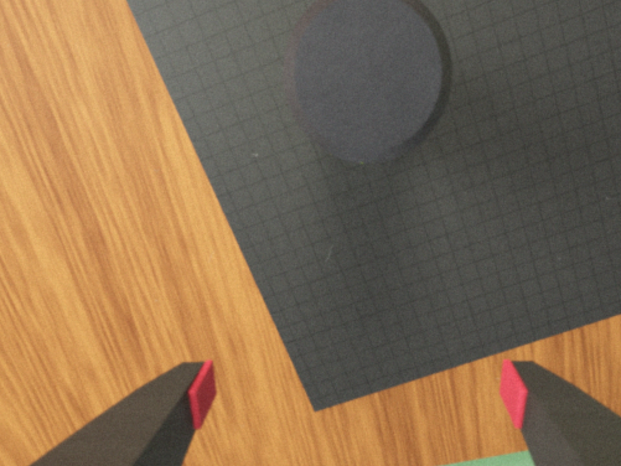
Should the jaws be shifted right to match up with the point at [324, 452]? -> no
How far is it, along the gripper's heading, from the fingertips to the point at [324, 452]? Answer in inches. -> 6.1 inches
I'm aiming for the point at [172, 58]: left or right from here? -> left
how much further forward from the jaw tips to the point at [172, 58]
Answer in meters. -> 0.168 meters
